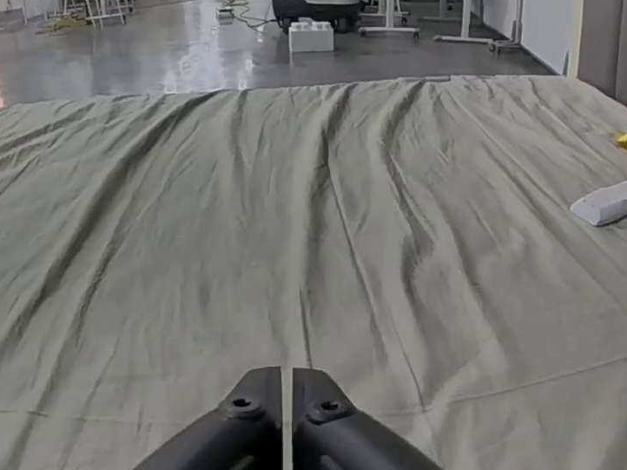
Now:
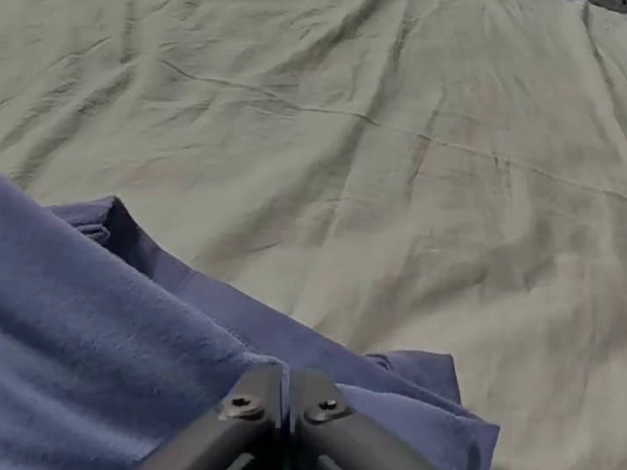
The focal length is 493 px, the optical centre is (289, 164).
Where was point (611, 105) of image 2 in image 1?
[307, 277]
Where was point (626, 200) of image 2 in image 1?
hidden
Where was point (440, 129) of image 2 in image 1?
[99, 402]
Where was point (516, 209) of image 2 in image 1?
out of view
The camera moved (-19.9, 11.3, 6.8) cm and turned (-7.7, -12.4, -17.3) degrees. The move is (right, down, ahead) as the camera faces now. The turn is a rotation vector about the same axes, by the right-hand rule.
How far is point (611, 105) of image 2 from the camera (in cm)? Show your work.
Same point in image 1: (307, 277)
Lens distortion: too large to triangulate
Estimated depth ≈ 38.0 cm
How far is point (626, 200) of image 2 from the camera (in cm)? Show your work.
Same point in image 1: hidden, so can't triangulate
Estimated depth ≈ 25.8 cm
